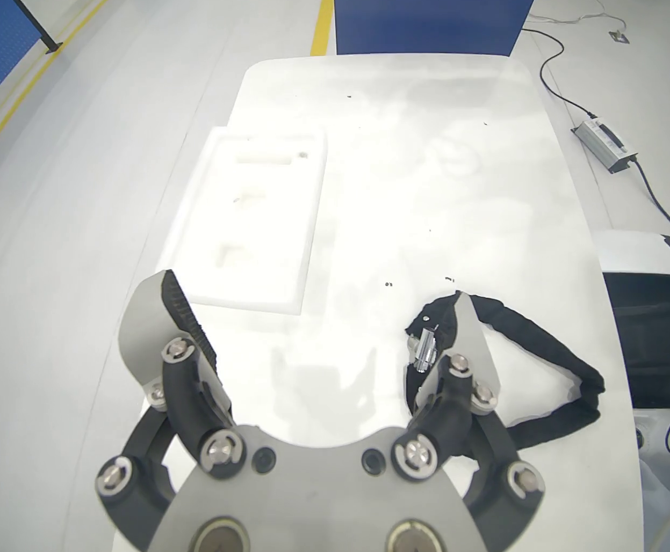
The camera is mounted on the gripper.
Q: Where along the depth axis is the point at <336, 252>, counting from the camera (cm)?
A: 37.6 centimetres.
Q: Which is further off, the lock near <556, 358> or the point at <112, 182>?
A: The point at <112, 182>.
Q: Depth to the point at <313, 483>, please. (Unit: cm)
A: 5.4 centimetres.
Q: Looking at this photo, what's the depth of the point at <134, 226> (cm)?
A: 115.1 centimetres.
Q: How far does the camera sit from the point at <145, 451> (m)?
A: 0.069 metres.
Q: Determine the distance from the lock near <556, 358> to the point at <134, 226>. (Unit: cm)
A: 151.9 centimetres.
